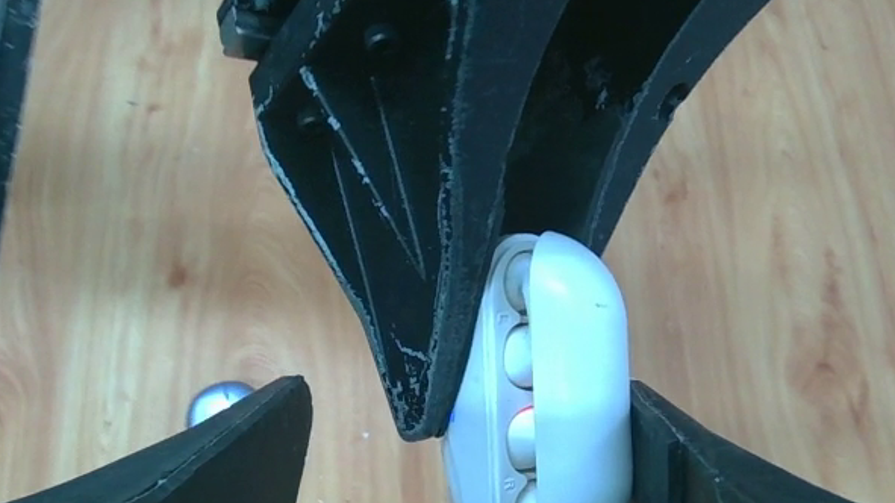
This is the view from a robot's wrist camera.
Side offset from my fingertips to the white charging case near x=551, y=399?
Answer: 0.020 meters to the right or so.
